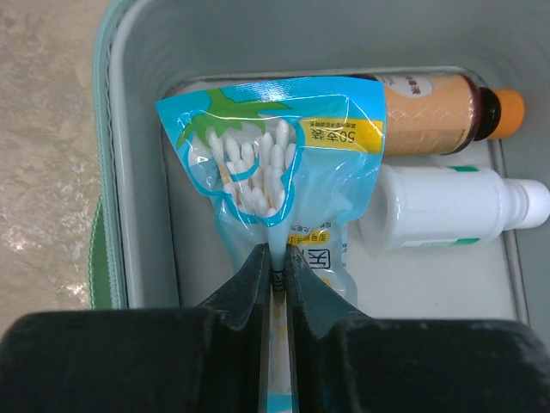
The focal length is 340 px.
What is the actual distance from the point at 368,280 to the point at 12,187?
206 millimetres

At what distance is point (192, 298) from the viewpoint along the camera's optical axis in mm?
187

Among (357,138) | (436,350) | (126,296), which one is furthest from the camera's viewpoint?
(357,138)

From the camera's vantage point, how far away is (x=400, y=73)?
203mm

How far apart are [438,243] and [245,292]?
11.9 centimetres

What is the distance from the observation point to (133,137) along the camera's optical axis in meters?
0.122

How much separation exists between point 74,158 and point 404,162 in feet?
0.620

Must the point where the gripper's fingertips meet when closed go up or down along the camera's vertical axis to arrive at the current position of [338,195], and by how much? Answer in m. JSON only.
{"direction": "up", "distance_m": 0.024}

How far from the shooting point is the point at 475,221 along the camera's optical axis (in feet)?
0.548

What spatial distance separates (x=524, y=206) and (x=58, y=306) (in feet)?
0.834

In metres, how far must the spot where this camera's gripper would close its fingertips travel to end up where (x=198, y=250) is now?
0.062

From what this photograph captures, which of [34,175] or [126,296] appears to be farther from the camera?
[34,175]

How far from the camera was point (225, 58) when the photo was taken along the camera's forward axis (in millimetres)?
171

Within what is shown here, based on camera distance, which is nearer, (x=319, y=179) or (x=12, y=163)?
(x=319, y=179)

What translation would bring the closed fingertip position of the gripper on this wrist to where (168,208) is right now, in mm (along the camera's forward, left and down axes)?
(30, 59, -20)

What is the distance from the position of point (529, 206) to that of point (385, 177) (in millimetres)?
84

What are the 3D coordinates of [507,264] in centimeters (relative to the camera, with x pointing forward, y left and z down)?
(22.4, -15.1, 3.5)

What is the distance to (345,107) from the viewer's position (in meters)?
0.133

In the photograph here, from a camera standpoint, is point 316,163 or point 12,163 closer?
point 316,163

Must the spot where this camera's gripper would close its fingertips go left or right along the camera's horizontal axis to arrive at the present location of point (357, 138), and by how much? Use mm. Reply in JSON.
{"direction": "right", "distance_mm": 31}

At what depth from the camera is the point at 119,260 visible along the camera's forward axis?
0.356 feet

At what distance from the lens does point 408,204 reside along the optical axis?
163mm

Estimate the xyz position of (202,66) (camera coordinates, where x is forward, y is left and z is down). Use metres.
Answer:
(0.175, 0.041, -0.075)

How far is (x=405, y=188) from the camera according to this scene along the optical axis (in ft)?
0.539

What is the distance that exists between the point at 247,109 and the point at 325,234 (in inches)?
2.36

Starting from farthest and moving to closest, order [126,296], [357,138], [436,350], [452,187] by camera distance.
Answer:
[452,187], [357,138], [126,296], [436,350]

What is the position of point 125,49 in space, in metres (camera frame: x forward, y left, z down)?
(0.116, 0.054, -0.056)
